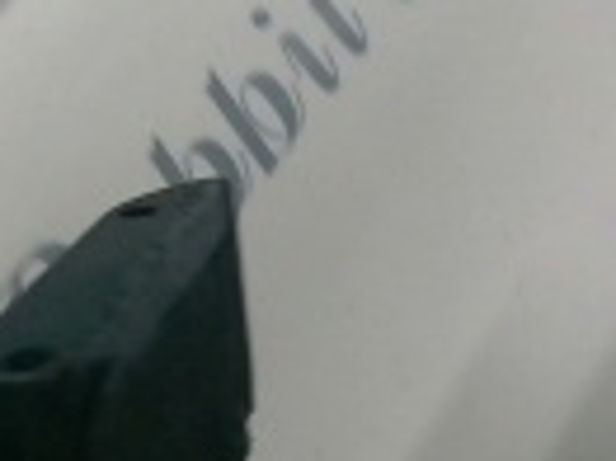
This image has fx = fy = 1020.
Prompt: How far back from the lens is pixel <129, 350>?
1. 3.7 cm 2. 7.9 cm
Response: 2

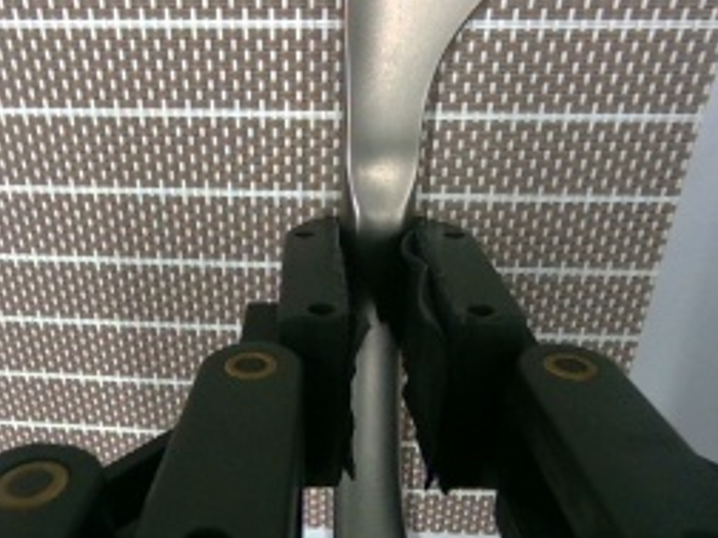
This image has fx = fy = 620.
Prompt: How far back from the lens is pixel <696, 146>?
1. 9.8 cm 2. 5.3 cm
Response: 1

